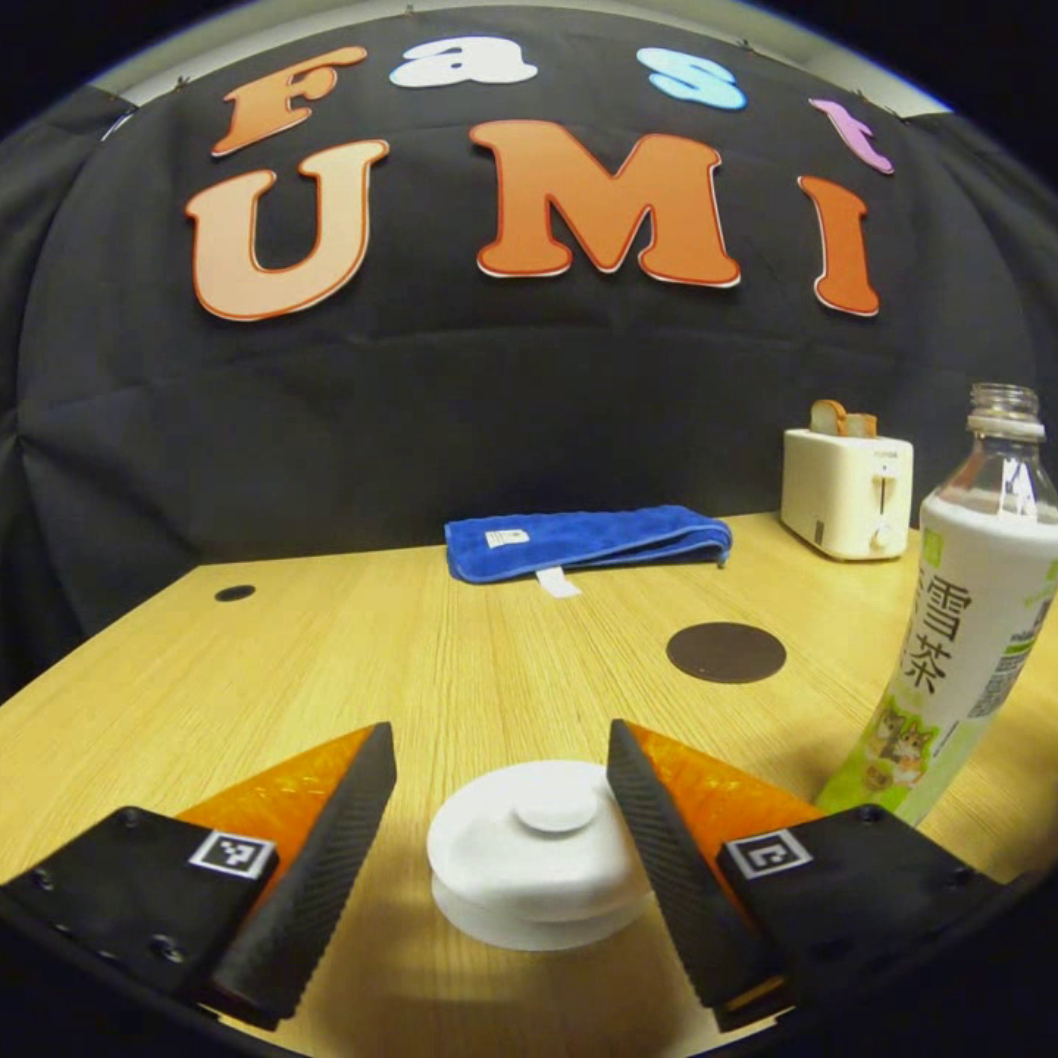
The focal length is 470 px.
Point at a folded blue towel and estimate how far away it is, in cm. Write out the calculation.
Location: (584, 540)
Opposite edges: (447, 561), (730, 543)
Size in the image = sqrt((730 - 447)^2 + (561 - 543)^2) = 284 px
Actual size ≈ 32.5 cm
Distance = focal length * actual size / size in the image = 470 * 32.5 / 284 = 53.8 cm
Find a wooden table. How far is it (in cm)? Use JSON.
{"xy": [288, 661], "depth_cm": 36.7}
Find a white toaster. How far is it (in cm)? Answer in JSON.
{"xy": [845, 491], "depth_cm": 39.9}
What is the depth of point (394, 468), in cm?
60.3
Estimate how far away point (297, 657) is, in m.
0.377
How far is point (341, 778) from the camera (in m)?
0.107
